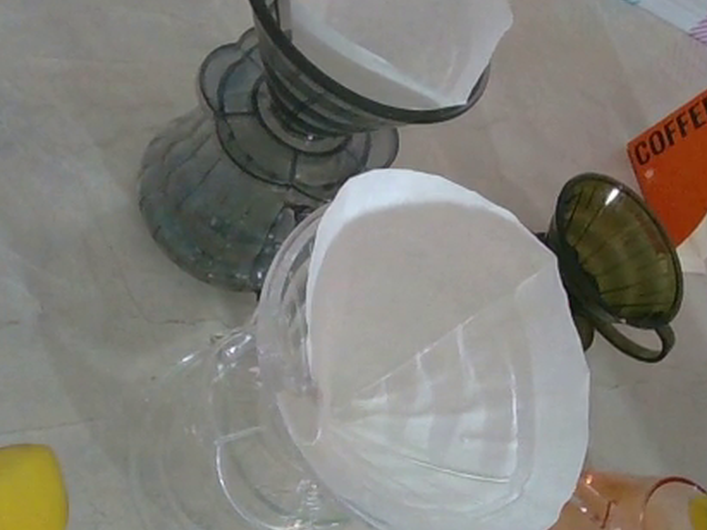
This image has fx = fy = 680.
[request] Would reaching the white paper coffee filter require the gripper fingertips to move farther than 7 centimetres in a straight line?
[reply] yes
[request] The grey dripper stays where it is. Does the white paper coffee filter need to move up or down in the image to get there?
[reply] up
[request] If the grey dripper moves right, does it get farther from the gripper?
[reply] no
